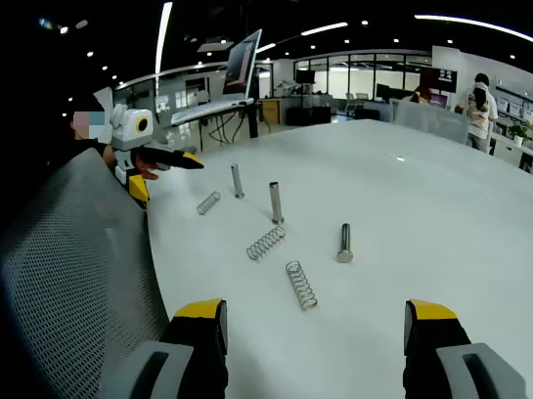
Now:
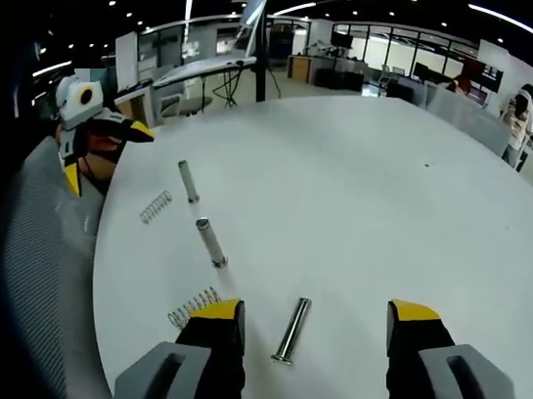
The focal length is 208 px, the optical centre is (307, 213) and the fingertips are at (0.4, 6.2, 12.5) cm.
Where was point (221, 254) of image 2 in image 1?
[280, 214]
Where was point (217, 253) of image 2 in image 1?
[277, 213]
